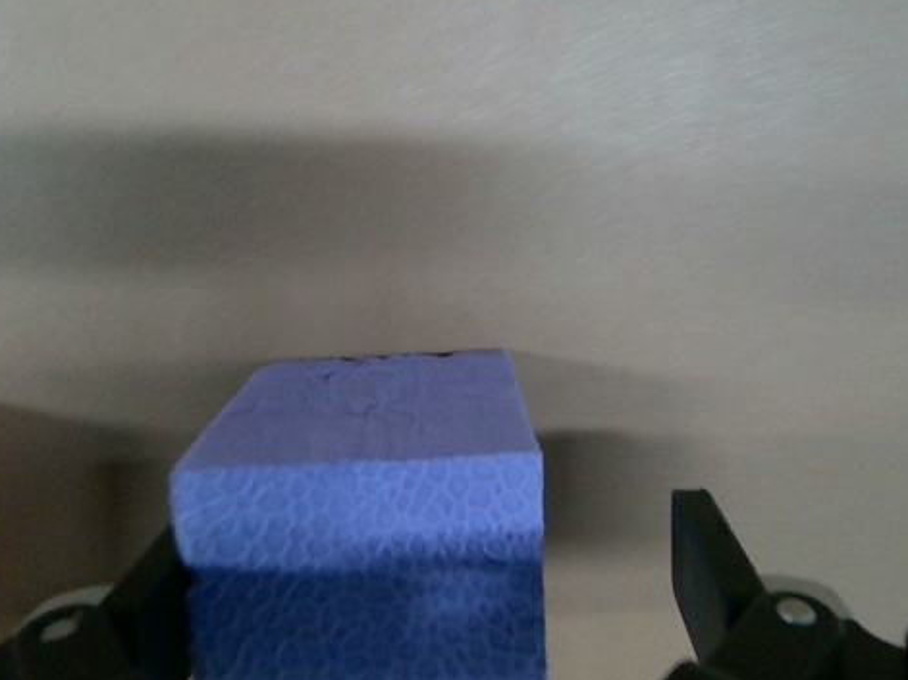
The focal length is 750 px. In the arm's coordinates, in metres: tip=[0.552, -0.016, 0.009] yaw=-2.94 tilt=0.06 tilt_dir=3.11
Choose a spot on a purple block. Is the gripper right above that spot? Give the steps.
Purple block: pixel (361, 526)
Spot straight below the gripper: (454, 501)
Offset right in the image ≈ -0.014 m
Offset up in the image ≈ 0.019 m (measured parallel to the ground, though from here the point appears below the landing spot)
Image right, in the arm's axes = (cos(yaw), sin(yaw)) = (cos(-2.94), sin(-2.94)) = (-0.980, -0.200)
Image up, in the arm's axes = (-sin(yaw), cos(yaw)) = (0.200, -0.980)
Move = offset right · image right + offset up · image up = -0.014 · (-0.980, -0.200) + 0.019 · (0.200, -0.980) = (0.018, -0.016) m
New position = tip + move = (0.552, -0.016) + (0.018, -0.016) = (0.570, -0.032) m
Length of the move = √(0.018² + (-0.016)²) = 0.024 m
Lined up (within 0.02 m)? 0.024 ≥ 0.02, so no
